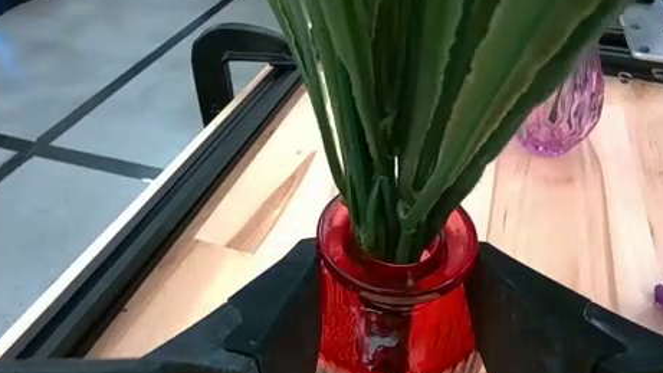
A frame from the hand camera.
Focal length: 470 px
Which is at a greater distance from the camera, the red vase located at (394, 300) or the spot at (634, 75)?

spot at (634, 75)

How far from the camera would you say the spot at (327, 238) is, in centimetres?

9.7

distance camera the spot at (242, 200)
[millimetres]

293

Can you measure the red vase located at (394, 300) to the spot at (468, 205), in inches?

8.3

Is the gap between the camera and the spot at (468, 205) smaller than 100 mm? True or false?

False

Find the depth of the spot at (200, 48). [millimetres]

402

